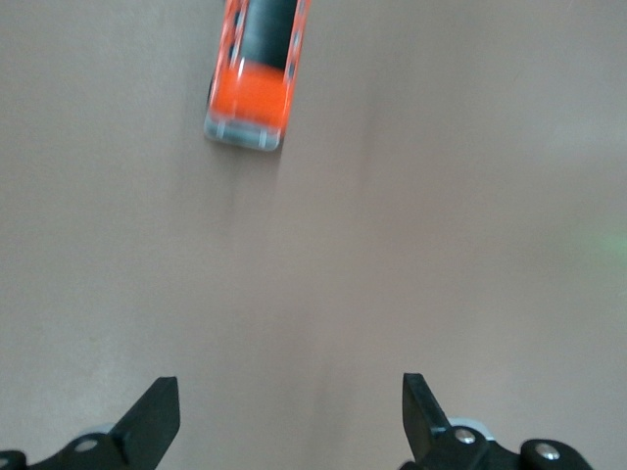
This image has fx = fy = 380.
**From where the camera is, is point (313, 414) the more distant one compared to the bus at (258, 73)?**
Yes

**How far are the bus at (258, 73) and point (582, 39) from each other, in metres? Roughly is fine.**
The distance is about 0.32 metres.

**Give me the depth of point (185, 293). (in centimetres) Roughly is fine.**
Roughly 26 centimetres from the viewpoint.

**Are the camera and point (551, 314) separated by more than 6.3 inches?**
Yes

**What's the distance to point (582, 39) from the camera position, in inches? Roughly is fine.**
About 14 inches.

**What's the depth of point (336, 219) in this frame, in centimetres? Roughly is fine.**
Roughly 29 centimetres.

